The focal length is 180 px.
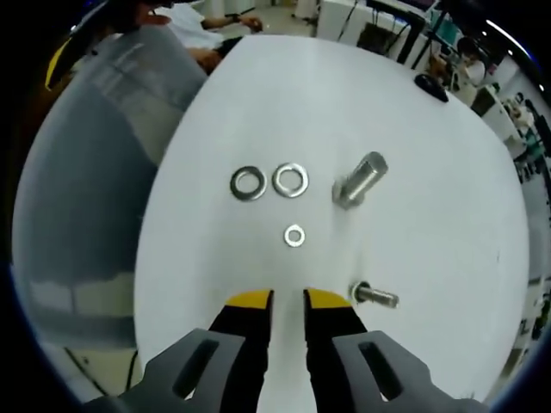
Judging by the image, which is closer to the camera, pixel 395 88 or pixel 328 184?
pixel 328 184

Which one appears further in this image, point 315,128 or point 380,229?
point 315,128

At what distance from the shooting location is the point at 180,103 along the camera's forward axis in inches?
9.18

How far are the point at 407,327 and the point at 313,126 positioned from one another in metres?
0.25

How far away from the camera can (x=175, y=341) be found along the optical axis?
4.94 inches

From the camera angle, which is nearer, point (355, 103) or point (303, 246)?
point (303, 246)

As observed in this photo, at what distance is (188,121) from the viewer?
0.649 ft

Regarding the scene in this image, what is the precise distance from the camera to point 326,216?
0.538 feet

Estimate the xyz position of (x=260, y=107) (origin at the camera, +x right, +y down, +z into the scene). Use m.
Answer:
(-0.026, -0.130, 0.203)

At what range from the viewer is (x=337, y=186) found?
16.8 cm

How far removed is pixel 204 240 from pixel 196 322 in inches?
3.17

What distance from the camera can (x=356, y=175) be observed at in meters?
0.13

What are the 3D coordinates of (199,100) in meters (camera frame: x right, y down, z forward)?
(-0.119, -0.160, 0.211)

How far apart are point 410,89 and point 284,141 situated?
0.32m

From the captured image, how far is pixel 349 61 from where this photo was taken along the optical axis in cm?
25.2

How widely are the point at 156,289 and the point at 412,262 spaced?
26.7 centimetres

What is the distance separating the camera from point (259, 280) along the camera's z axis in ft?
0.48

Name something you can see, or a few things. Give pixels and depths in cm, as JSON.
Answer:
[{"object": "small washer", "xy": [294, 234], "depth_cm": 15.9}, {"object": "small bolt", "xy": [375, 295], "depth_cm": 10.7}]
